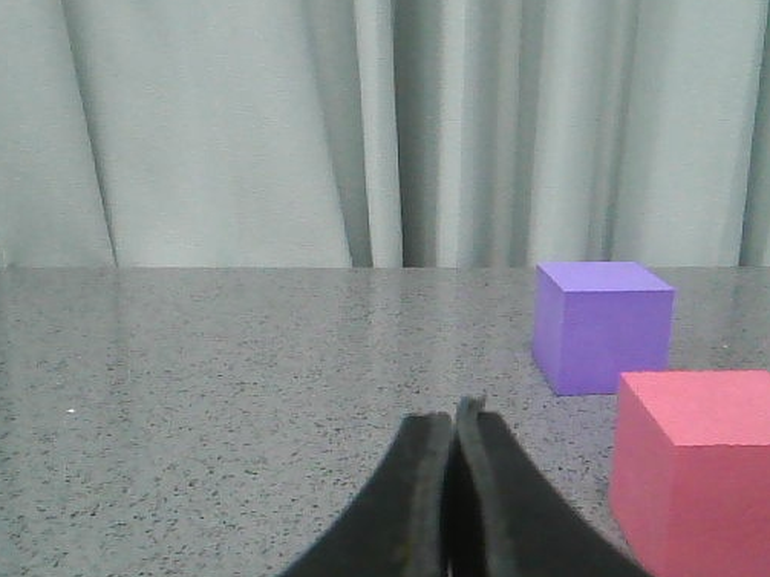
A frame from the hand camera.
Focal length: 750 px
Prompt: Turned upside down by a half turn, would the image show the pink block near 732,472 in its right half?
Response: no

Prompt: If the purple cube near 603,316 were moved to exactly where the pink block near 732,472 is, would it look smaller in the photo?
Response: no

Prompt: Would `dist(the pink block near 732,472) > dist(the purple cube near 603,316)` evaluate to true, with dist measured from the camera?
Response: no

